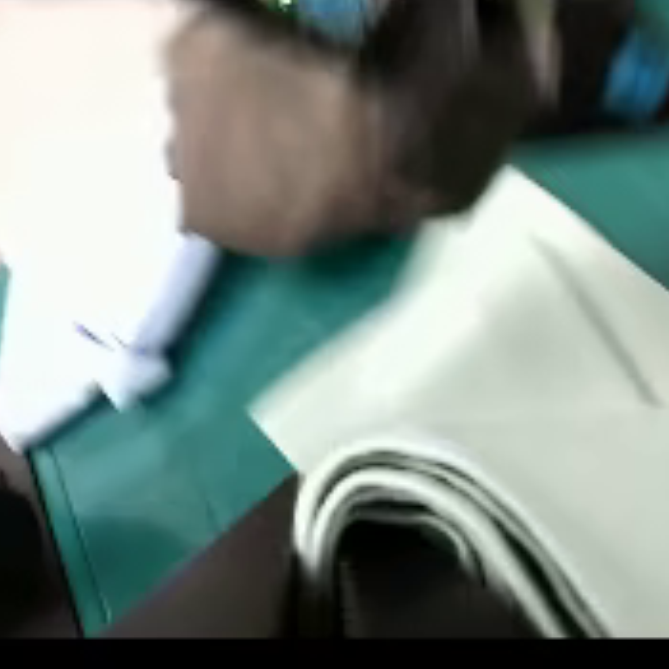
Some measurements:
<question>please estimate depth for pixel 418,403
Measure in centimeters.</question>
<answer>Around 43.7 cm.</answer>
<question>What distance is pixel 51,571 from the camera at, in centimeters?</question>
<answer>Looks like 52.5 cm.</answer>
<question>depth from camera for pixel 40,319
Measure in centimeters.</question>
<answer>Somewhere near 57.3 cm.</answer>
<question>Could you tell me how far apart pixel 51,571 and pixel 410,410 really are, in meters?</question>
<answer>I'd say 0.253 m.</answer>
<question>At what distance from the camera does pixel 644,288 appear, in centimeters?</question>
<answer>Close to 40.1 cm.</answer>
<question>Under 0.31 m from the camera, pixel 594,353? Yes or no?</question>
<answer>no</answer>
